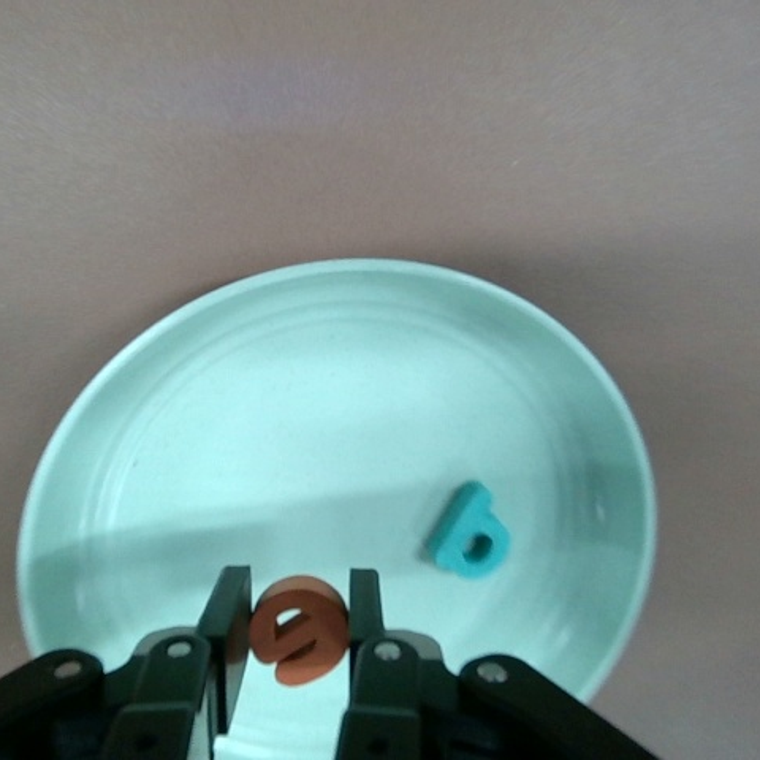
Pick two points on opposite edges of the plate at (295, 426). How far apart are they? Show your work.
Physical size ≈ 18.4 cm
Edges: (47, 450), (650, 490)
Size in pixels = √((650 − 47)² + (490 − 450)²) = 604 px
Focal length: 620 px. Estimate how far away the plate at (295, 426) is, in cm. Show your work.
Distance from the camera = focal length × physical size / size in pixels = 620 × 18.4 / 604 = 18.9 cm
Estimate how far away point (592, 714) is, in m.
0.099
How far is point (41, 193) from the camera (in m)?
0.175
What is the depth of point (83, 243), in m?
0.180
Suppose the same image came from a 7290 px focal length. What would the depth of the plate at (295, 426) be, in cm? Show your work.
Distance from the camera = focal length × physical size / size in pixels = 7290 × 18.4 / 604 = 222.1 cm
